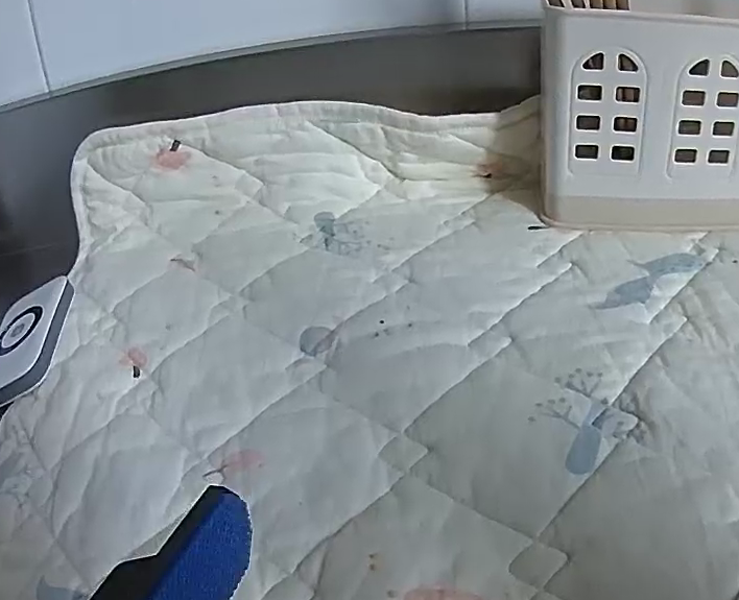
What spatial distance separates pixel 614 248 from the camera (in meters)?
0.365

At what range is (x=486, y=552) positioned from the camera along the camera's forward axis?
22.0cm

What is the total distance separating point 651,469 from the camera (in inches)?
9.25

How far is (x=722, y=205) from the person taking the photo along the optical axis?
364 mm

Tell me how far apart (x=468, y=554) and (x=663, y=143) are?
10.48 inches

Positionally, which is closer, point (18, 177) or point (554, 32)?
point (554, 32)

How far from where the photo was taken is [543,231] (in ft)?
1.286

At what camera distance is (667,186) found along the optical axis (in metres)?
0.364

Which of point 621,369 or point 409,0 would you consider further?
point 409,0

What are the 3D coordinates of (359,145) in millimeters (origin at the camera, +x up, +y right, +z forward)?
(105, -9, 435)

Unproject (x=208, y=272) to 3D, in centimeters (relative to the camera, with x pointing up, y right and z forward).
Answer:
(1.7, -10.4, 40.4)

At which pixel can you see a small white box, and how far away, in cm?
[23,341], 35.0 cm

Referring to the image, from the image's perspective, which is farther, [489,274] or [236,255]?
[236,255]

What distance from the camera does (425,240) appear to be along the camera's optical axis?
39.9 cm

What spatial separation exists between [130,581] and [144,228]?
1.333ft

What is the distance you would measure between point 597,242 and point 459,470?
0.189 meters

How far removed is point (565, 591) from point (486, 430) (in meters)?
0.083

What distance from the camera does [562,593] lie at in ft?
0.658
